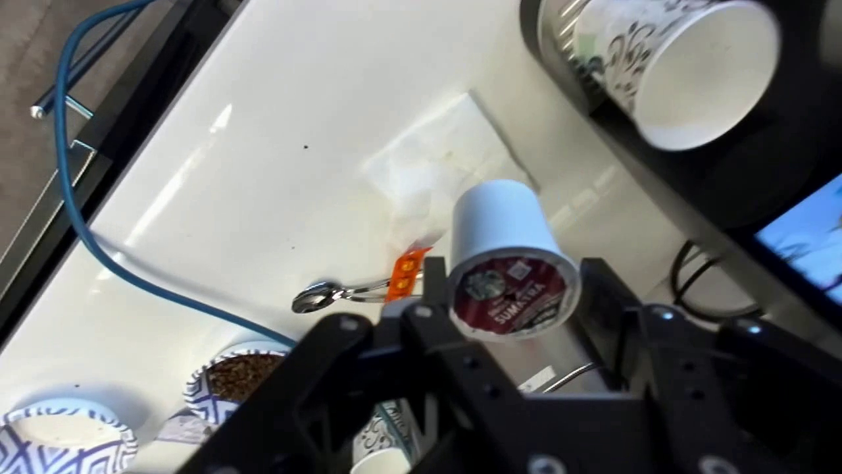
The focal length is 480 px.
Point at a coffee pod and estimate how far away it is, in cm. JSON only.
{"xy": [513, 280], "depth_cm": 16.0}
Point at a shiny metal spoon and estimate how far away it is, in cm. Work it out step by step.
Position in the image: (323, 291)
Endpoints: (293, 300), (387, 286)
Apparent size = √((387 - 293)² + (300 - 286)²) = 95 px
Actual size ≈ 10.2 cm
Depth = focal length · actual size / apparent size = 480 · 10.2 / 95 = 51.5 cm
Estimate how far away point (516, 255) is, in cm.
15.1
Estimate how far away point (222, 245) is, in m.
0.463
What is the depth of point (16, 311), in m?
0.523
